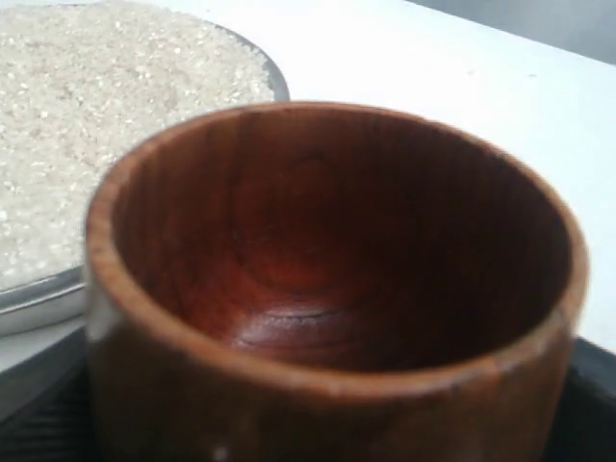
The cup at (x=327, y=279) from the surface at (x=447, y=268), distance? 2.9cm
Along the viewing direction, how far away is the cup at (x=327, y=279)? 11.7cm
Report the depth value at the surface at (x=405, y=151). 10.5cm
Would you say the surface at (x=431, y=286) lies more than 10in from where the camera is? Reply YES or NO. NO
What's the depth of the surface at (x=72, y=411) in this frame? 7.5cm
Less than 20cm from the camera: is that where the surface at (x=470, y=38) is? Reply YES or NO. NO
